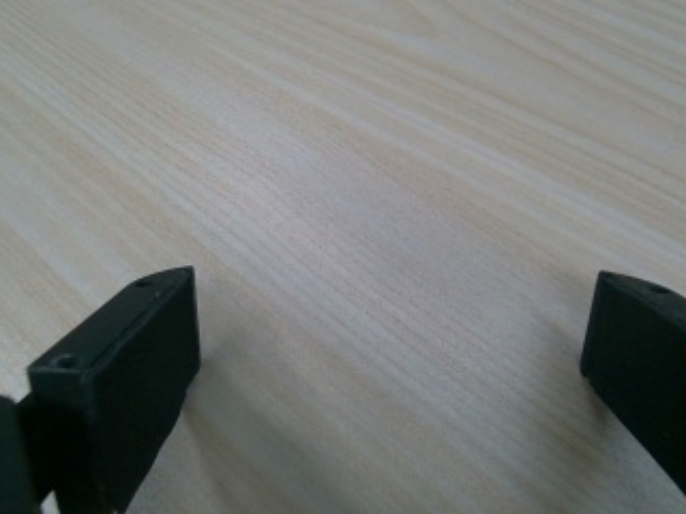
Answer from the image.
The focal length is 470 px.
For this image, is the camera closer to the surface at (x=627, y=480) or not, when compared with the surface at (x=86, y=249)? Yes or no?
Yes.
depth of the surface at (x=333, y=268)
114 millimetres.
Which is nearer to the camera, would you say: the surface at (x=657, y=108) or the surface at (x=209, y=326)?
The surface at (x=209, y=326).
